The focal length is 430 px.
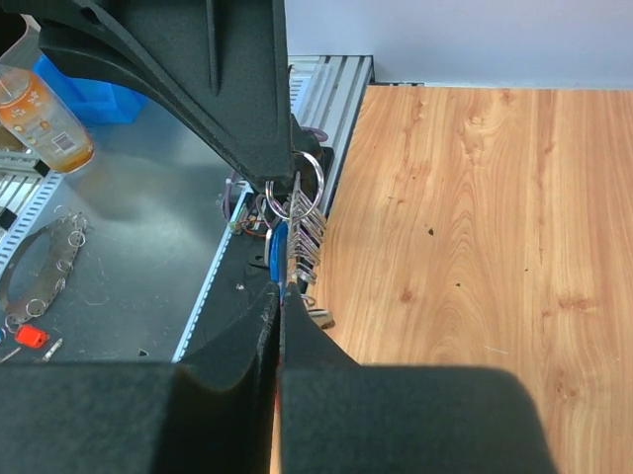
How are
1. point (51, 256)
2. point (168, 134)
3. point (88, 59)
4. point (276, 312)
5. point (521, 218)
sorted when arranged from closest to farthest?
point (276, 312) → point (88, 59) → point (521, 218) → point (51, 256) → point (168, 134)

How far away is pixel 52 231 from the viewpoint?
2.054 ft

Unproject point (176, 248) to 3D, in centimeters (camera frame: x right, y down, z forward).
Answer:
(-19.2, 1.6, 57.5)

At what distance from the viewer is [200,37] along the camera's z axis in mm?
140

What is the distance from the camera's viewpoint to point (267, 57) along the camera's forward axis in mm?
140

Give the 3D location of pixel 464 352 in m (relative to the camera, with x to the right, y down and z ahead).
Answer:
(0.151, 0.118, 0.441)

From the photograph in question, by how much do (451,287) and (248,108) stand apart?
0.394 meters

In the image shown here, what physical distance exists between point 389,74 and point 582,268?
0.441 m

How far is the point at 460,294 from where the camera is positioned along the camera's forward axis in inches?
18.63

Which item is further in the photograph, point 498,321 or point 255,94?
point 498,321

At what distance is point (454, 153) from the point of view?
1.886ft

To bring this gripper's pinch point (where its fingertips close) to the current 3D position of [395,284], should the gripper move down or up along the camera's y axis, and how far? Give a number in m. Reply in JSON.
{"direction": "down", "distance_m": 0.036}

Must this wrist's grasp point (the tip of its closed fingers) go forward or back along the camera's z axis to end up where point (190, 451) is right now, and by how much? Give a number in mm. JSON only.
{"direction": "back", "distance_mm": 110}

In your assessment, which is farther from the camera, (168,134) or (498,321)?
(168,134)

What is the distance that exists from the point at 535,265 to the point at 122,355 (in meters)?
0.490

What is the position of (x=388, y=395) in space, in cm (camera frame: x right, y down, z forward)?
(0.5, 1.2, 3.2)

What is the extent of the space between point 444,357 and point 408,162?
265 millimetres

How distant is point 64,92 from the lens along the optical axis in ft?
2.382

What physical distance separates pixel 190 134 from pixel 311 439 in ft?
2.355

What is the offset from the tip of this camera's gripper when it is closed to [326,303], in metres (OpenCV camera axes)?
(0.024, 0.059, 0.347)

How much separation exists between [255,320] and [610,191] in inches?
21.33

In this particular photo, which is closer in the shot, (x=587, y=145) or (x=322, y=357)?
(x=322, y=357)

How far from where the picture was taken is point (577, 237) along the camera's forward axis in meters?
0.482

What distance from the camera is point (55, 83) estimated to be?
2.326 ft

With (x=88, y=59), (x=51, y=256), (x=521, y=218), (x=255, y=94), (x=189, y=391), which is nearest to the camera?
(x=189, y=391)

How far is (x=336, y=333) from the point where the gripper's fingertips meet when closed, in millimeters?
341

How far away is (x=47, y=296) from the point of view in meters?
0.565
